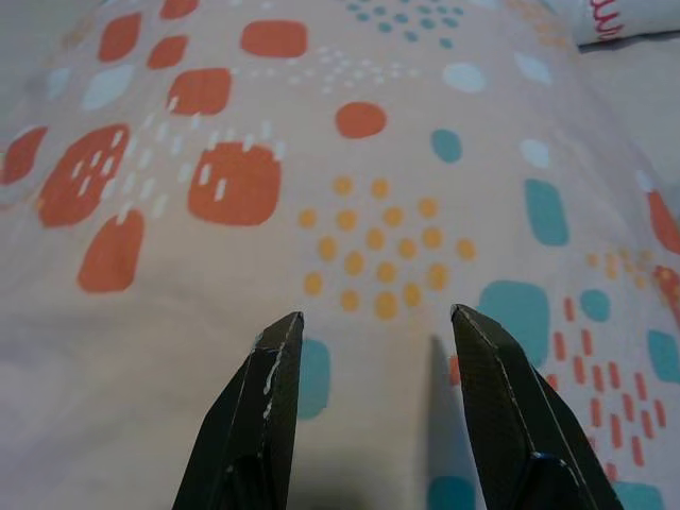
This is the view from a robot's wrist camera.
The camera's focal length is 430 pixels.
### how far is it point (60, 446) to point (147, 54)
Use m.
0.169 meters

### How far does the camera sit from point (318, 349)? Use m.
0.140 meters

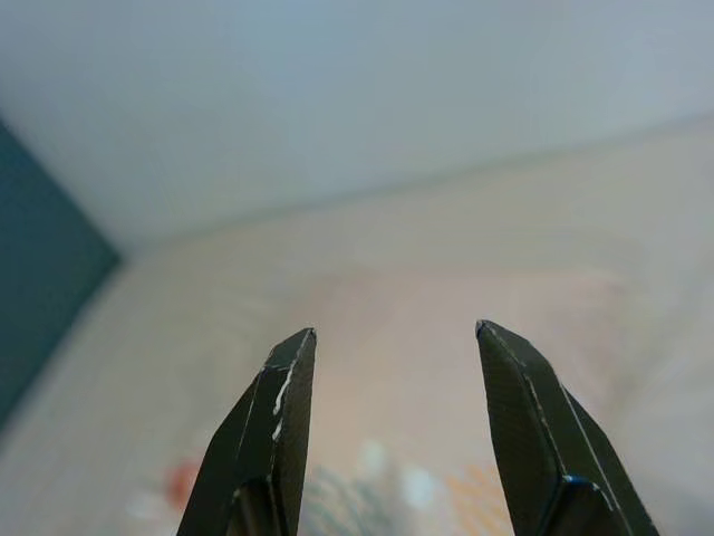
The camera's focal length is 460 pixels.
### how far is it point (214, 452) to point (425, 430)
Use m.
0.254 meters

### How far does the camera sit from point (257, 237)? Use m.
0.772 meters

